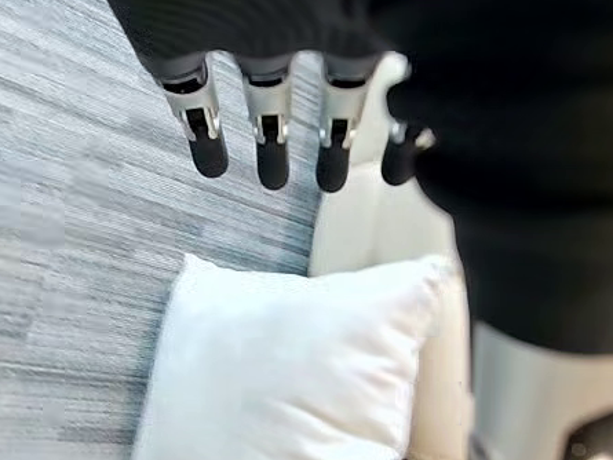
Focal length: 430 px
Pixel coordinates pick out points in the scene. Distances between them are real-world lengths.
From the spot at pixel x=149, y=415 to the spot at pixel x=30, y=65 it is 456 mm.
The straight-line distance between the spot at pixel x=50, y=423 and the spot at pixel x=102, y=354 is 94 mm.
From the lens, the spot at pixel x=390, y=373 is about 373 mm away.
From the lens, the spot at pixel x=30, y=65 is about 567 mm away.
